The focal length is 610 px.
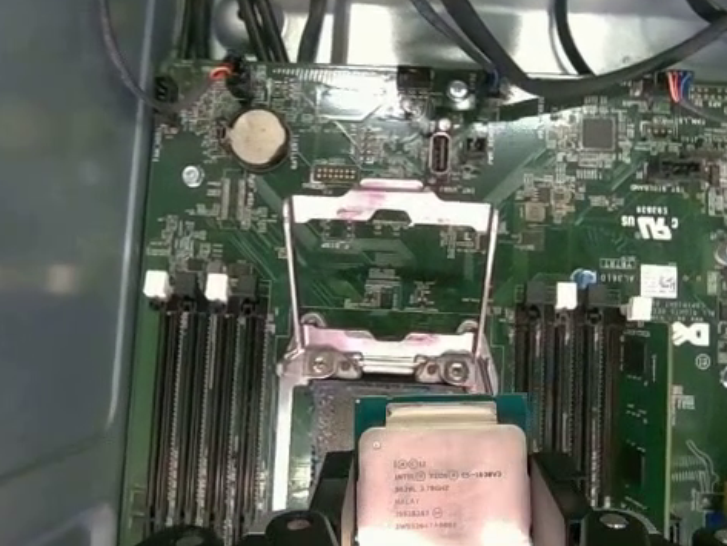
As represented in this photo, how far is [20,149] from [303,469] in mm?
131

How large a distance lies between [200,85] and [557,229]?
0.141 metres

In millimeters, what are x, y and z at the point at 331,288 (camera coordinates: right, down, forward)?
(-11, 5, 218)

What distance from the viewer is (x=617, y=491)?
199 millimetres

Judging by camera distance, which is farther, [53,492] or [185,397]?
[185,397]

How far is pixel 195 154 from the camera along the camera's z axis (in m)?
0.225

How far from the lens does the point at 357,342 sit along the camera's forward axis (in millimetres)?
214

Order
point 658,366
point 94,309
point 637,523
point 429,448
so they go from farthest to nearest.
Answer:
point 94,309 → point 658,366 → point 429,448 → point 637,523

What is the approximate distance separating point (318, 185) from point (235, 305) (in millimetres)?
52

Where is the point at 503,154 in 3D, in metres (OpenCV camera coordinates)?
(0.051, -0.043, 0.216)

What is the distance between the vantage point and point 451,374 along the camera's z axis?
0.208 metres

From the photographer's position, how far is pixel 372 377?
0.692 feet

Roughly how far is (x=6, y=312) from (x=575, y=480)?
5.64 inches

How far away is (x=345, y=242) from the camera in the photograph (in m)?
0.219

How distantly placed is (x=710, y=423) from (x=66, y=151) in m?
0.226

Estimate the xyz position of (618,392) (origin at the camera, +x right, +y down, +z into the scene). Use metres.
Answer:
(0.086, 0.040, 0.201)

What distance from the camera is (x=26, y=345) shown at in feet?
0.548

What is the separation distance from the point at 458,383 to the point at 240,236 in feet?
0.304

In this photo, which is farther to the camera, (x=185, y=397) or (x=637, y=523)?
(x=185, y=397)

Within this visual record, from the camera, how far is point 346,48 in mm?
237

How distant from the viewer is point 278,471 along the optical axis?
0.215 m

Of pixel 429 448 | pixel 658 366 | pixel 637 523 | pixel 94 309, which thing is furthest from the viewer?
pixel 94 309
